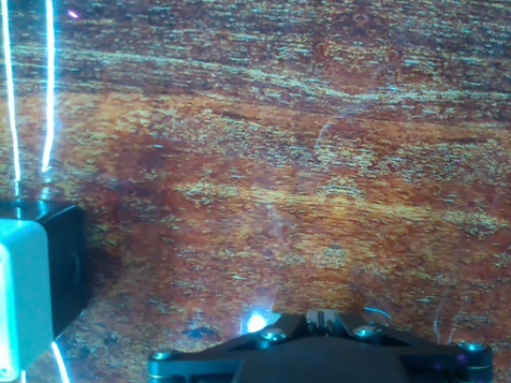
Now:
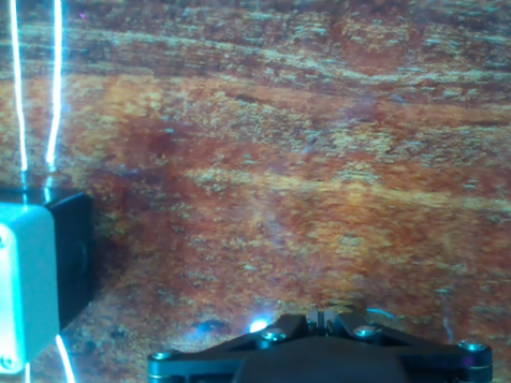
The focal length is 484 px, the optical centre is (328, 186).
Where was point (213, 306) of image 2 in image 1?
[202, 314]
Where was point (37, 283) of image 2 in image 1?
[30, 296]
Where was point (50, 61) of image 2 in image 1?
[43, 80]
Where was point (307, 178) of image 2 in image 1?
[292, 192]
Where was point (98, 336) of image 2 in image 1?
[91, 342]
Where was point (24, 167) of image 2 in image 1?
[18, 180]
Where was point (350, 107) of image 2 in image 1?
[333, 125]
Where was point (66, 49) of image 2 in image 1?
[57, 69]
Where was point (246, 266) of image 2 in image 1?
[234, 276]
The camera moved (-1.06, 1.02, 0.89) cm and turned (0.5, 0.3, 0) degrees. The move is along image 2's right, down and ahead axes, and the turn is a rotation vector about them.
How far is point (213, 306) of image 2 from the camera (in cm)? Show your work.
Same point in image 1: (202, 314)
Lens distortion: small
Corrected for the turn = (202, 314) rotated by (-0.5, -0.3, 0) degrees = (199, 319)
Shift in x = 199 - 213 = -14 px
Pixels from centre = 199 - 328 = -129 px
Depth = (focal length × move right - pixels from centre × move ahead) / shift = (484 × (-1.06) - (-129) × 0.89) / (-14) = (-513.04 - (-114.81)) / (-14) = -398.23 / (-14) = 28.4 cm
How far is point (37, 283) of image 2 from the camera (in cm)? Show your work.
Same point in image 1: (30, 296)
Lens distortion: small
Corrected for the turn = (30, 296) rotated by (-0.5, -0.3, 0) degrees = (26, 301)
Shift in y = 301 - 283 = 18 px
Pixels from centre = 301 - 186 = 115 px
Depth = (focal length × move down - pixels from centre × move ahead) / shift = (484 × 1.02 - 115 × 0.89) / 18 = (493.68 - 102.35) / 18 = 391.33 / 18 = 21.7 cm
